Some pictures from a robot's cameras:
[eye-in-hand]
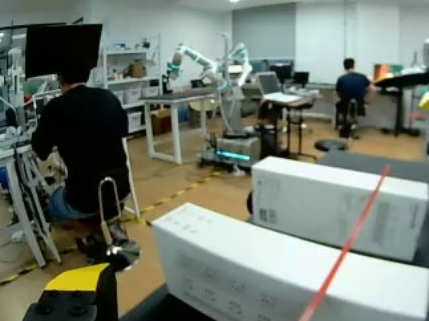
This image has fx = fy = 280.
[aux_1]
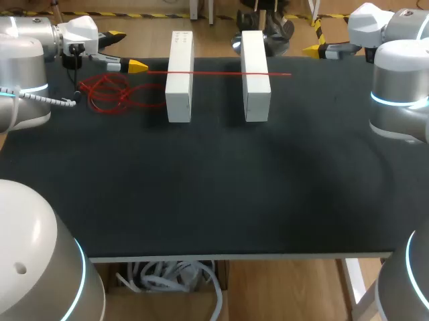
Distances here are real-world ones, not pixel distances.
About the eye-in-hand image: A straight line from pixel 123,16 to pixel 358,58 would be 4.47 meters long.
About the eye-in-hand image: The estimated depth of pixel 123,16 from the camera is 4.45 meters.
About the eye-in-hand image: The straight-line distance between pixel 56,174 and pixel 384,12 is 5.85 meters.
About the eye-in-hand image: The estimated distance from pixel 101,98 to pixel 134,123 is 3.58 meters.
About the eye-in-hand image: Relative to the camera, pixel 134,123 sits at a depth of 4.79 meters.
